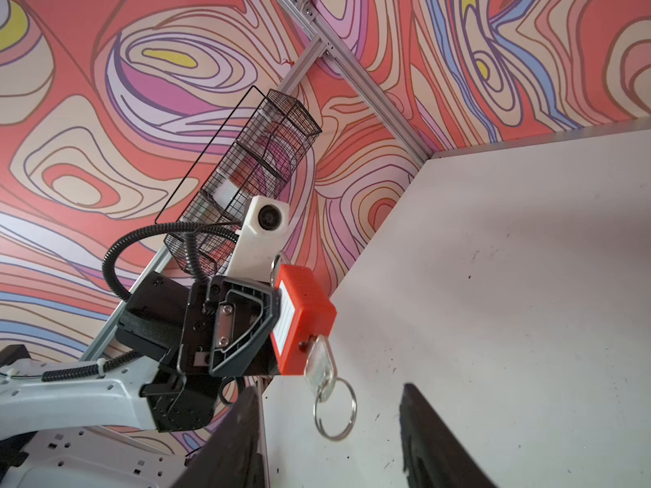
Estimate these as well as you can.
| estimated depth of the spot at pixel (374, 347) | 47 centimeters |
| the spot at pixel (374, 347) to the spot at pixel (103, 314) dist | 61 centimeters |
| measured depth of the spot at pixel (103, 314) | 62 centimeters |
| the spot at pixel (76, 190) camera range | 56 centimeters |
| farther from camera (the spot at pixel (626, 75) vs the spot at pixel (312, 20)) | the spot at pixel (312, 20) |
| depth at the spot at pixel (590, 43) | 33 centimeters |
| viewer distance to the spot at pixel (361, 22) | 56 centimeters |
